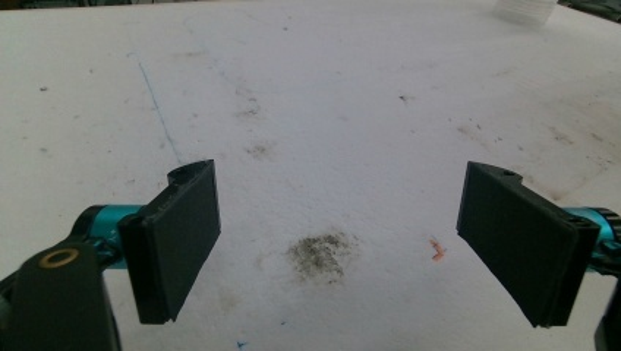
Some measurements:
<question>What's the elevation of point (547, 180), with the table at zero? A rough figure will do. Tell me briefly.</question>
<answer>Its height is 0 centimeters.</answer>
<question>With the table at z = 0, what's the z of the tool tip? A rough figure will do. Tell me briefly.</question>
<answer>The tips are 4 centimeters up.</answer>
